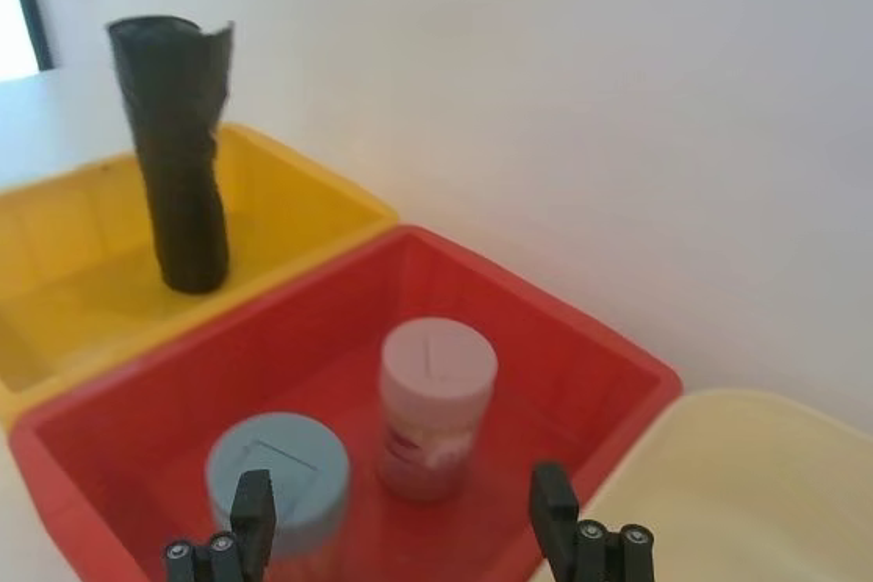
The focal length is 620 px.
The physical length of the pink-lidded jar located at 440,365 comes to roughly 9 cm.
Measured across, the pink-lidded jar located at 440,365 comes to 4 cm.
